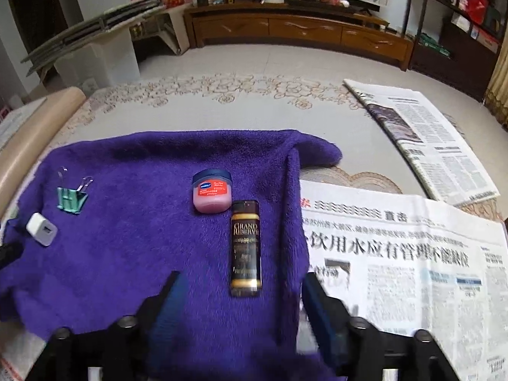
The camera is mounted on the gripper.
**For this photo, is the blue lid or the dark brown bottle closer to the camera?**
the dark brown bottle

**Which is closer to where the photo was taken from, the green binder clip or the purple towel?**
the purple towel

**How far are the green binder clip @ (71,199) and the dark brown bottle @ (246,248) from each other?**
20.1 cm

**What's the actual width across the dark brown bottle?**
2.2 cm

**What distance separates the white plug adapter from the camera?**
18.4 cm

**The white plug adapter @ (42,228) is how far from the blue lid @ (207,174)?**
19.3 cm

